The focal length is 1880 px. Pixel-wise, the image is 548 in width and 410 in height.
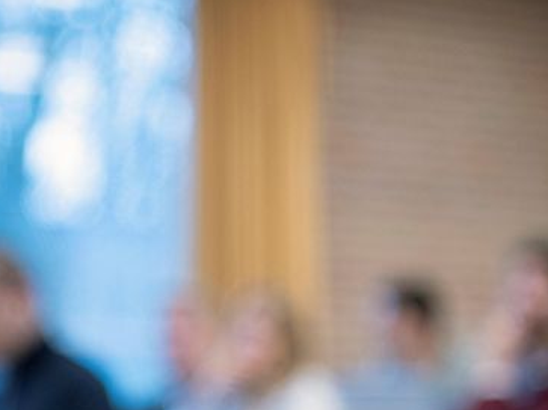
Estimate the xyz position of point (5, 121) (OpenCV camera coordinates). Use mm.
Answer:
(-1146, -359, 7983)

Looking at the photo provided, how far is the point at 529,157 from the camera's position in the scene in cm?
948

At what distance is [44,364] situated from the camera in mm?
4494

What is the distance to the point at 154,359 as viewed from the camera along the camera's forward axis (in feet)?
27.2

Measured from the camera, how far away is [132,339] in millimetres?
8236

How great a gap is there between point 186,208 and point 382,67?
1.30 metres

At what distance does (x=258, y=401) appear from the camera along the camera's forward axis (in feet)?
18.6

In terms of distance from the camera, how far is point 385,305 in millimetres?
7280

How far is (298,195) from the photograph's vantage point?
8465 millimetres

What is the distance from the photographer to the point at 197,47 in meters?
8.34

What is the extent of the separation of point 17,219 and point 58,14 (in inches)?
36.8

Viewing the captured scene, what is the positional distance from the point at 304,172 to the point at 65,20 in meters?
1.28

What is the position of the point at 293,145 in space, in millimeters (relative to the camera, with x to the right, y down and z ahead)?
(87, -267, 8477)

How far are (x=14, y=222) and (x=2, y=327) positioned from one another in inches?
130

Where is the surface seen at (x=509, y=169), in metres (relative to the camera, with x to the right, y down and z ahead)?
(1.16, -0.17, 9.39)

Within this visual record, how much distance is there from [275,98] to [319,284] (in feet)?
2.86

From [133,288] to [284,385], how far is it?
2661 millimetres

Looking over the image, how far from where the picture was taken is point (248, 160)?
8382 mm
